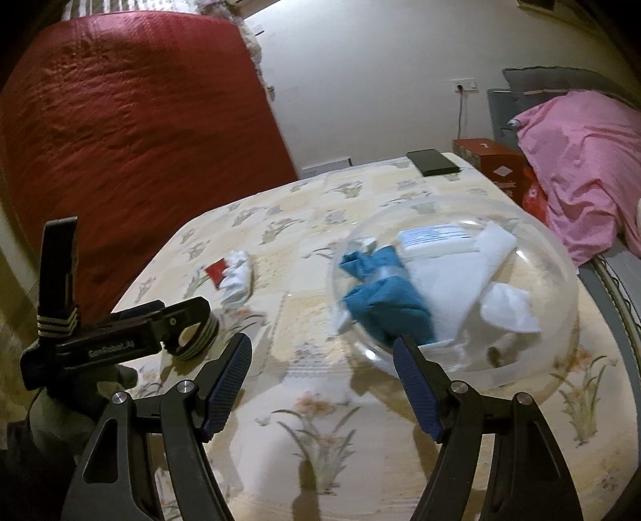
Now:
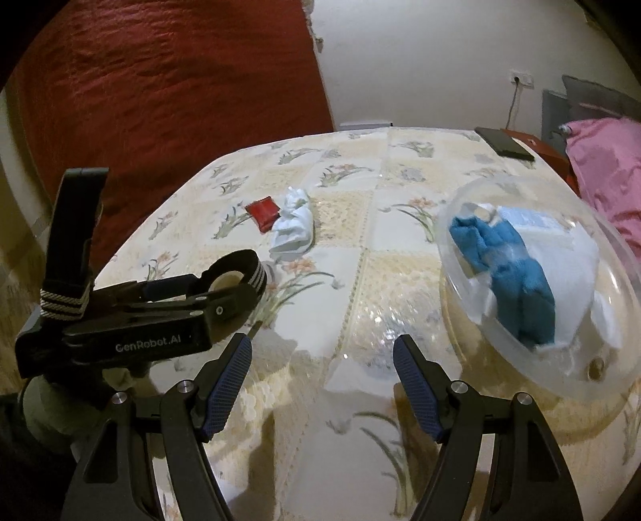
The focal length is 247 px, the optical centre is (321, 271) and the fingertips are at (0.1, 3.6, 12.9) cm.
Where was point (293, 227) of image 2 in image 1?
[234, 283]
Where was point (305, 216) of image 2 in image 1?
[243, 273]
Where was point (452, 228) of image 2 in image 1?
[342, 264]
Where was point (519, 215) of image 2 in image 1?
[416, 234]
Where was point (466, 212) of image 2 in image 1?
[352, 248]
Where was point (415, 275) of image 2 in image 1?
[321, 306]
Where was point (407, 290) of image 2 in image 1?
[314, 319]
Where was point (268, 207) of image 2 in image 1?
[221, 268]
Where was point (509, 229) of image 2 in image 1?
[385, 255]
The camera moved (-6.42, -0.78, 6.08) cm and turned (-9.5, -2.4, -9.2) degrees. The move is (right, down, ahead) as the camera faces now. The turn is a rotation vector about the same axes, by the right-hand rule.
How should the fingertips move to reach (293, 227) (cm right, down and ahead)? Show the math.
Same point in image 1: (234, 283)
Lens distortion: too large to triangulate
Estimated depth ≈ 22.2 cm
Right of the camera = (x - centre x) × depth / focal length = (293 - 321) × 22.2 / 247 = -2.5 cm
Down from the camera = (y - centre y) × depth / focal length = (227 - 271) × 22.2 / 247 = -4.0 cm
Offset = (right, down, depth) - fingertips = (-2.5, -4.0, 22.2) - (0.1, 3.6, 12.9) = (-2.6, -7.6, 9.3) cm
If I closed now, would that point be between the fingertips? no
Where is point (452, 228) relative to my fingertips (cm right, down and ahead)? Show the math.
Same point in image 1: (342, 264)
Lens distortion: too large to triangulate
Estimated depth ≈ 16.0 cm
Right of the camera ≈ 9.6 cm
Down from the camera ≈ -3.2 cm
Offset = (right, down, depth) - fingertips = (9.6, -3.2, 16.0) - (0.1, 3.6, 12.9) = (9.5, -6.8, 3.1) cm
If I closed now, would that point be between the fingertips? no
